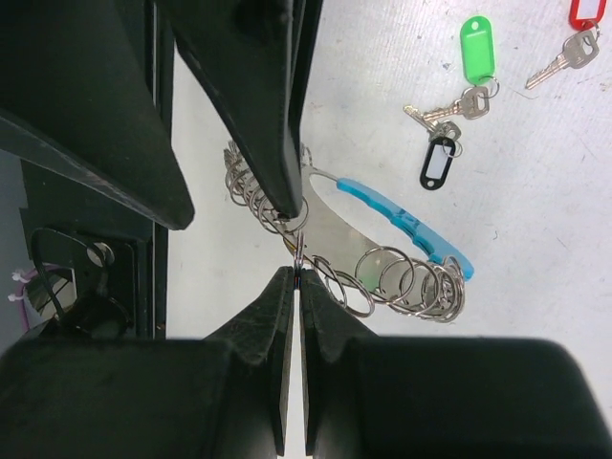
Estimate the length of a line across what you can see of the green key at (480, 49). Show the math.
Actual span ≈ 2.3 cm
Edge pixels: (462, 52), (493, 48)
Apparent span = √((493 − 462)² + (52 − 48)²) = 31 px
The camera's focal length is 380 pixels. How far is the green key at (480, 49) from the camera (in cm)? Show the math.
Depth = focal length × actual span / apparent span = 380 × 2.3 / 31 = 28.2 cm
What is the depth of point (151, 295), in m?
0.430
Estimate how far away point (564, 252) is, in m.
0.354
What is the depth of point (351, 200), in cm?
35.4
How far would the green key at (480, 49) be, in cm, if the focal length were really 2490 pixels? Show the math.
Depth = focal length × actual span / apparent span = 2490 × 2.3 / 31 = 184.7 cm
